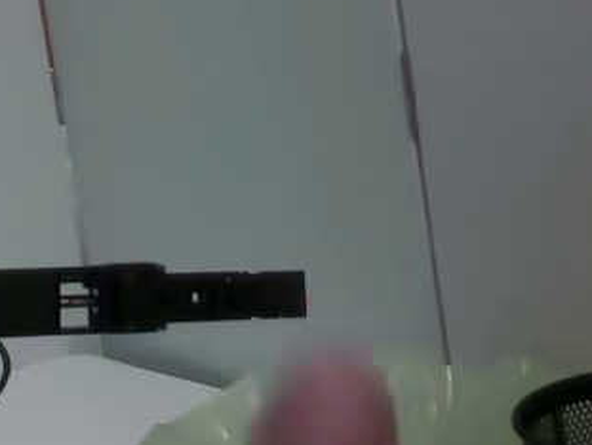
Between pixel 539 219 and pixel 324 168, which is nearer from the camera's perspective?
pixel 539 219

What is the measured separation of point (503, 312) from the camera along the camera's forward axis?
1.907 feet

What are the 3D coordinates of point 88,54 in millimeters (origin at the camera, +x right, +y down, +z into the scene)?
(-156, -127, 854)

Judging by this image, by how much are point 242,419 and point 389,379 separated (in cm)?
7.9

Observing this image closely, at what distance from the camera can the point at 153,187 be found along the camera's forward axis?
2.692ft

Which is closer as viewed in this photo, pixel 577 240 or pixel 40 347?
pixel 577 240

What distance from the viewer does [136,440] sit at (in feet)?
2.313

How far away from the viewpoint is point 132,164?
0.839 metres

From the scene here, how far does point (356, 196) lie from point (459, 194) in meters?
0.079

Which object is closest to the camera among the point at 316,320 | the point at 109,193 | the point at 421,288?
the point at 421,288

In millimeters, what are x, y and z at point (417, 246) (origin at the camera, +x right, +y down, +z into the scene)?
(64, 12, 619)

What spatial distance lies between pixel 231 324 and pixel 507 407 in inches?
10.37

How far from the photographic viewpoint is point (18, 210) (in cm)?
89.4

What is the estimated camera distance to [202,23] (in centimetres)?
72.9

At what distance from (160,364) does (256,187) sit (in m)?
0.208

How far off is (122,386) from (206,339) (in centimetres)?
7.0

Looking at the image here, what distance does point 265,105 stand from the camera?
0.695 metres

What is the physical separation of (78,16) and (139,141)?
113mm

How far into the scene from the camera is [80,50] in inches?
33.89

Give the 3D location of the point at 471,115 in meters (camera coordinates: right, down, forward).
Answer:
(0.085, -0.053, 0.568)

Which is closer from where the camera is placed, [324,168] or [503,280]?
[503,280]

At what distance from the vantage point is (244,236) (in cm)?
74.5

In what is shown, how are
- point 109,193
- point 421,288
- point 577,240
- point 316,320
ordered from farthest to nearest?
point 109,193, point 316,320, point 421,288, point 577,240
